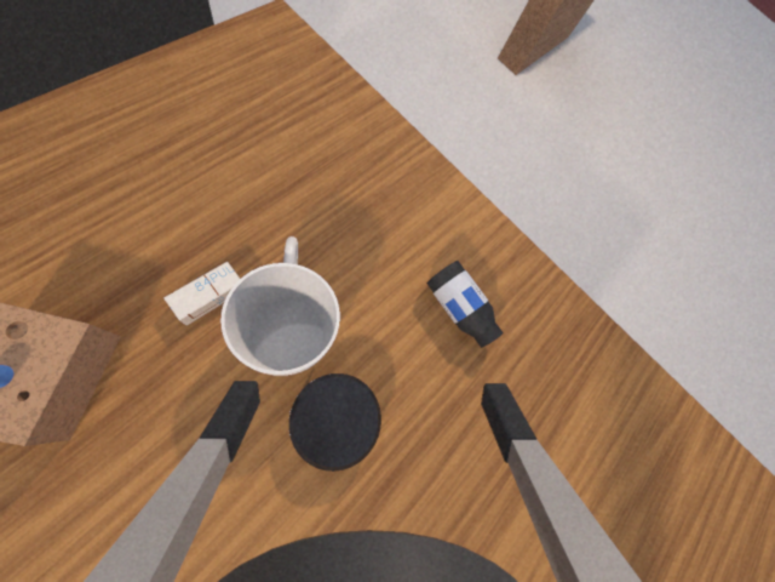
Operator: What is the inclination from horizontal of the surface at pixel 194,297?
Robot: 0 degrees.
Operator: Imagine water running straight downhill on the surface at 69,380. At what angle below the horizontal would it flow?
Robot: 90 degrees.
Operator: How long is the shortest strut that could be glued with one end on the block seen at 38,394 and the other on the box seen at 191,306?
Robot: 5 centimeters.
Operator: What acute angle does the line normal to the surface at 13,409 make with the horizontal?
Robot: 90 degrees.
